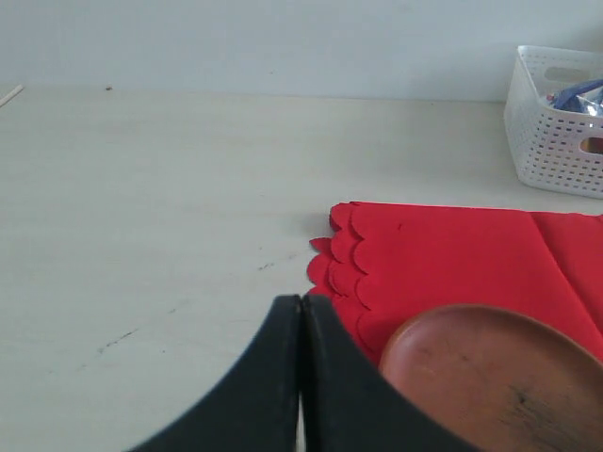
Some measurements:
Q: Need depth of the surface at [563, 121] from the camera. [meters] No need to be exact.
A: 0.43 meters
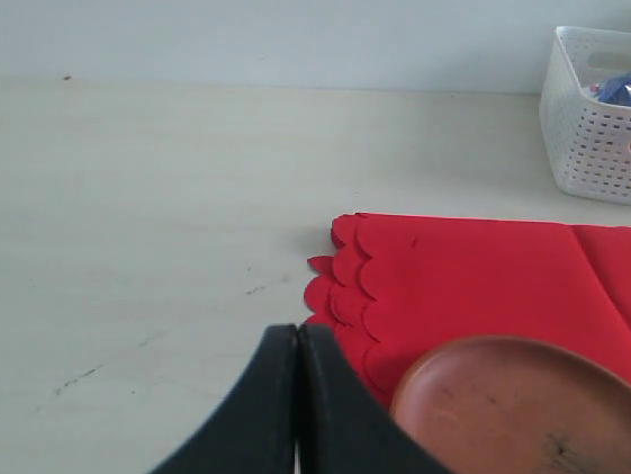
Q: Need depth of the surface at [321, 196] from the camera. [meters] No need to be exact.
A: 0.46 meters
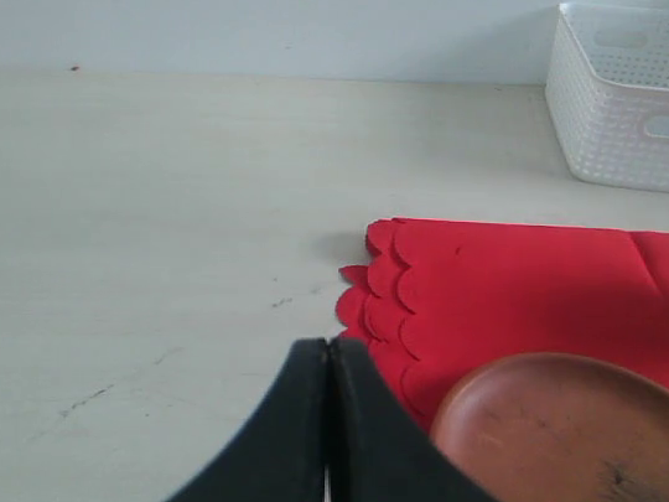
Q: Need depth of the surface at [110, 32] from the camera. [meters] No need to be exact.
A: 0.60 meters
